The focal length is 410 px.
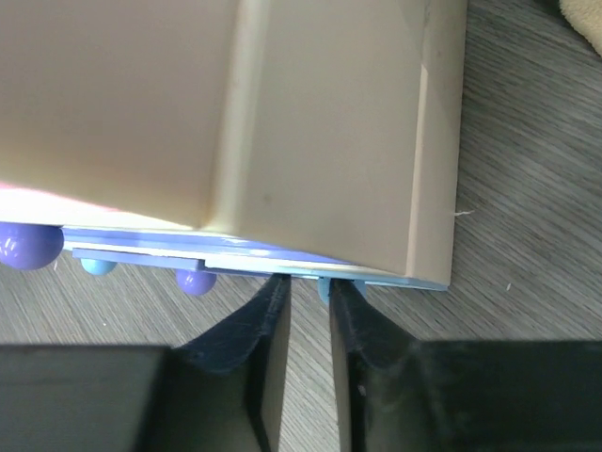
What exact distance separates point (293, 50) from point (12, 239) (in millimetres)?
106

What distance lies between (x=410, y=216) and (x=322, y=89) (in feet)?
0.177

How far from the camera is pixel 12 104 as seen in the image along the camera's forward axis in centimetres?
4.3

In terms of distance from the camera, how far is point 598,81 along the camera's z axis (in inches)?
6.48

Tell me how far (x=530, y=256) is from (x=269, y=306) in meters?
0.120

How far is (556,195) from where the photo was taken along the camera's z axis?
16.6cm

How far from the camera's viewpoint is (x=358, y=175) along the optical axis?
0.304 feet

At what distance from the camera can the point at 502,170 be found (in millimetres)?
177

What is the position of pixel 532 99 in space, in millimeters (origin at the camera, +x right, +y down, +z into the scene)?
(103, -56, 176)

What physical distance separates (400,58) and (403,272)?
0.060 m

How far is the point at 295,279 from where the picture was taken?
8.52 inches

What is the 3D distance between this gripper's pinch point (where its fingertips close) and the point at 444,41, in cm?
10.5

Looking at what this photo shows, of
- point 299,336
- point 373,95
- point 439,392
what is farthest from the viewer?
point 299,336

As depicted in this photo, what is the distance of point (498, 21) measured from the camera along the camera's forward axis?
0.621ft

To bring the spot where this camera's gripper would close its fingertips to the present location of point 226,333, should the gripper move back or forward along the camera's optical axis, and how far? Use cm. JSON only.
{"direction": "back", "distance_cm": 6.0}

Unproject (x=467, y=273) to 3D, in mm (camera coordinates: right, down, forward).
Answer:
(74, 21, 177)

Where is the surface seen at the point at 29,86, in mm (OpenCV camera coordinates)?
(-28, -15, 44)

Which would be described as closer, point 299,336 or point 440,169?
point 440,169

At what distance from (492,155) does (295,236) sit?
0.470 ft

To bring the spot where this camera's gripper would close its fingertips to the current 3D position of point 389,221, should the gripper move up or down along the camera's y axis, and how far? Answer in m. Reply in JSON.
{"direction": "up", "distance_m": 0.021}

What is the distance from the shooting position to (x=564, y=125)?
0.553 ft

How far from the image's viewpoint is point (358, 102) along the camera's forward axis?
0.093 meters

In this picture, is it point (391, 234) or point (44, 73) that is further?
point (391, 234)

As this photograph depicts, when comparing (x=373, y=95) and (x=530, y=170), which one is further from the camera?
(x=530, y=170)

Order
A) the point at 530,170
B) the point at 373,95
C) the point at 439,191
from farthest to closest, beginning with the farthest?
the point at 530,170
the point at 439,191
the point at 373,95

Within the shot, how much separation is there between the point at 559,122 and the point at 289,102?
15.2 cm

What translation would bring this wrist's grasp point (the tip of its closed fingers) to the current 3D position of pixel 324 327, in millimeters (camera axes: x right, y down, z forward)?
(10, 31, 56)
